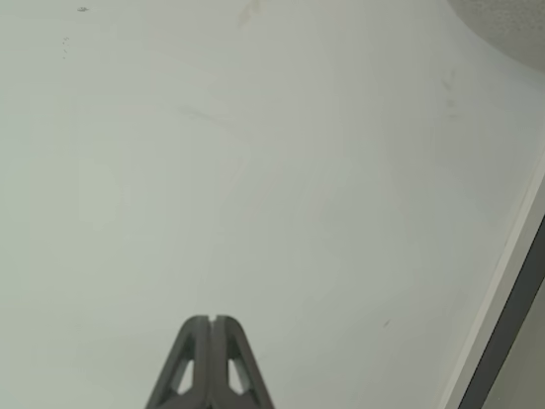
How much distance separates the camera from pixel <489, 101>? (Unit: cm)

57.5 cm

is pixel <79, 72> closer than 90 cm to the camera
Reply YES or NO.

YES

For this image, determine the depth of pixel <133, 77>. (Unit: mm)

504 mm

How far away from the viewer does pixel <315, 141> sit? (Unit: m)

0.555 m

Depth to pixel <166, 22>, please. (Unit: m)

0.495 m

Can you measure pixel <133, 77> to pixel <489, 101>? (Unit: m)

0.381 m

